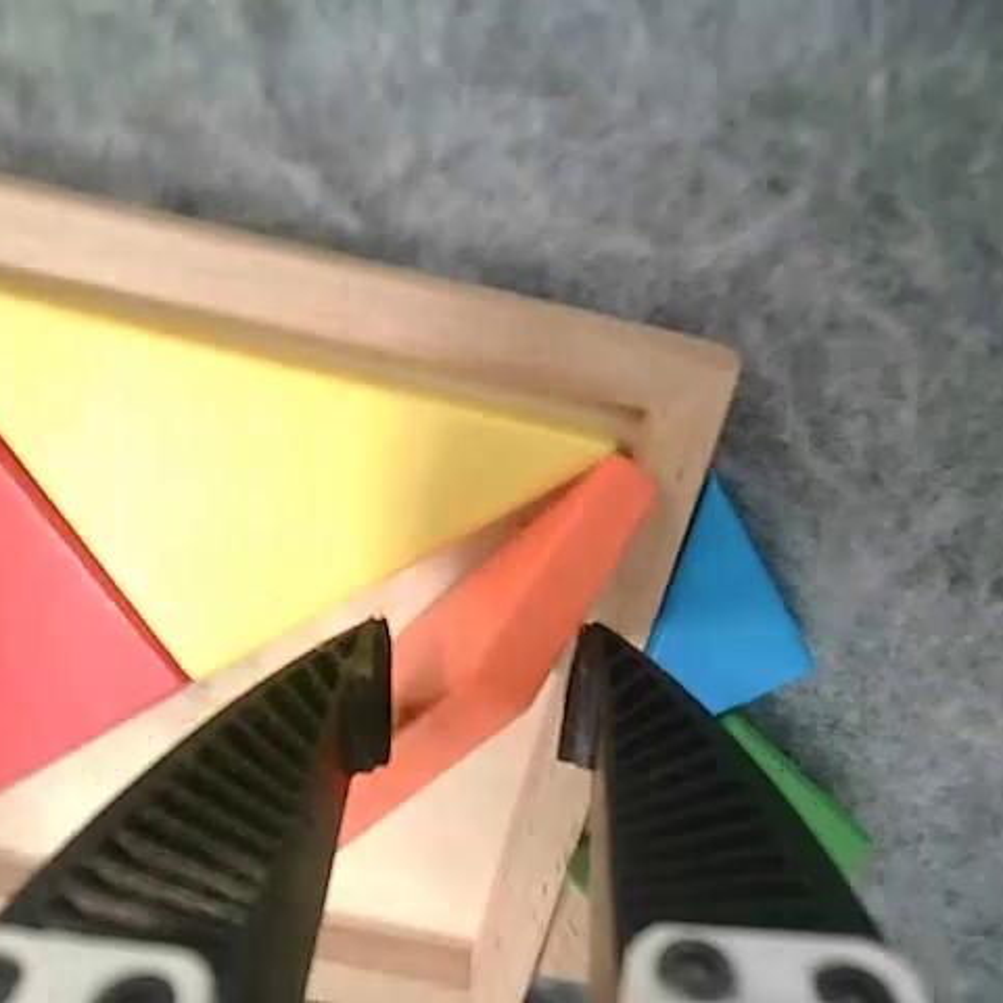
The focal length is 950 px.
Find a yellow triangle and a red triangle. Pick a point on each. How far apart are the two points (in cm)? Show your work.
Yellow triangle: pixel (243, 485), depth ≈ 13.1 cm
Red triangle: pixel (1, 652), depth ≈ 13.8 cm
Gap across the image ≈ 4.4 cm
Depth gap = 13.8 - 13.1 = 0.7 cm
Straight-line distance = sqrt(gap across the image^2 + depth gap^2) = sqrt(4.4^2 + 0.7^2) = 4.5 cm
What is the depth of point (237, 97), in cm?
12.1
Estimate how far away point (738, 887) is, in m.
0.083
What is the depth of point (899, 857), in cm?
16.2
